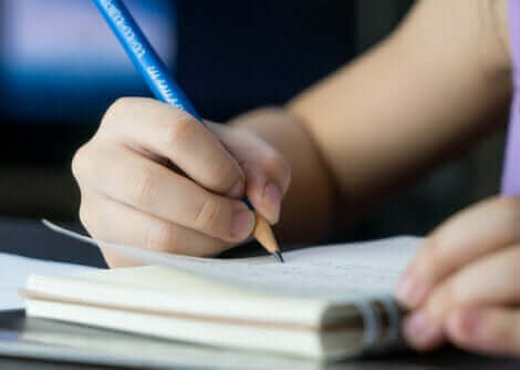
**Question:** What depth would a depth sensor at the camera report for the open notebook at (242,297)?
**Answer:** 0.439 m

